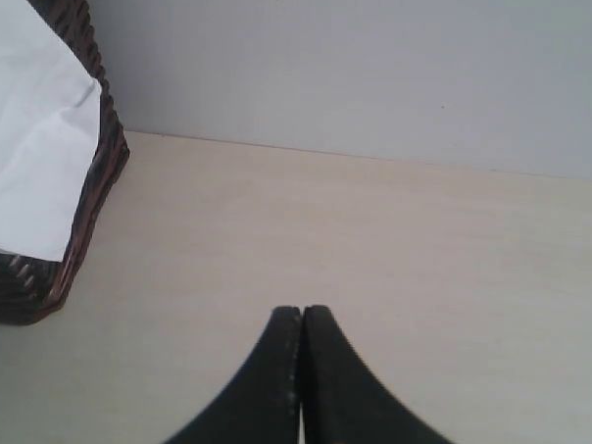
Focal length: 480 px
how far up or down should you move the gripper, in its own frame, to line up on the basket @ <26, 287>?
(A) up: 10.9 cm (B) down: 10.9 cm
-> (B) down: 10.9 cm
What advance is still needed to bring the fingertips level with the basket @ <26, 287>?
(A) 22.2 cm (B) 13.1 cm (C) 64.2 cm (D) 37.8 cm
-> (A) 22.2 cm
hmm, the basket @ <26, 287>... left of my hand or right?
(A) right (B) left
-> (B) left
